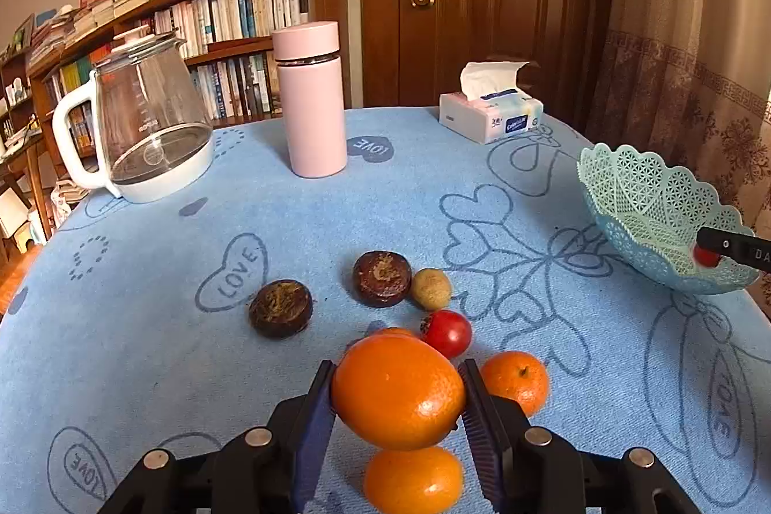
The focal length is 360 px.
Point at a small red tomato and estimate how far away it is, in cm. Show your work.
Location: (447, 331)
Opposite edges: (426, 316), (468, 346)
Span in pixels = √((468 - 426)² + (346 - 316)²) = 52 px
Physical span ≈ 3.0 cm
Depth = focal length × physical span / span in pixels = 360 × 3.0 / 52 = 20.8 cm
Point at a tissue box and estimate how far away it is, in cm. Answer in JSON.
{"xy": [499, 114], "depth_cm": 40.7}
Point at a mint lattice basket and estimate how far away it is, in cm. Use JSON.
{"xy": [650, 208], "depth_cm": 32.4}
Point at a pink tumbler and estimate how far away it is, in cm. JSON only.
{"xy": [306, 51], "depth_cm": 26.7}
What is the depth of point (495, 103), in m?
0.412
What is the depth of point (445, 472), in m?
0.134
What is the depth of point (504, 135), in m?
0.434
